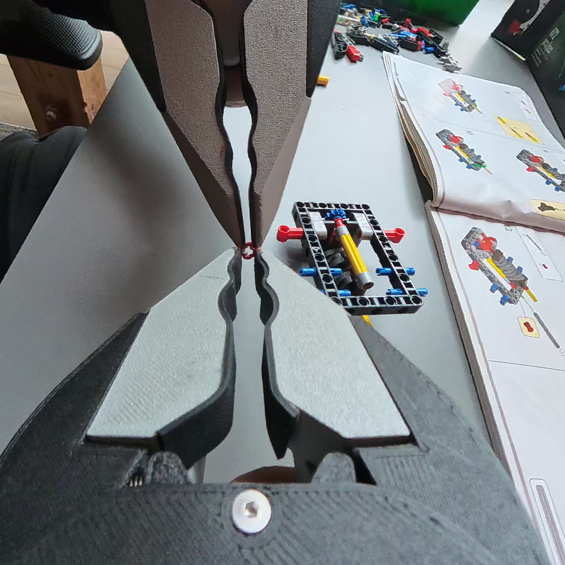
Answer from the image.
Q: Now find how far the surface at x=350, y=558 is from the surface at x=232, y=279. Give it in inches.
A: around 3.2 inches
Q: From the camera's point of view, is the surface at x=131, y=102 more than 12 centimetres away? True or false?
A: true
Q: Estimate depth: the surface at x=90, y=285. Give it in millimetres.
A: around 180 millimetres
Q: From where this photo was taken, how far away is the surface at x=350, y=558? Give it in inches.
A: around 1.8 inches
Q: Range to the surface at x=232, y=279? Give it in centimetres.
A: around 11.2 centimetres
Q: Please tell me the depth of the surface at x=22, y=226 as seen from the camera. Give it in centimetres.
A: around 29.2 centimetres
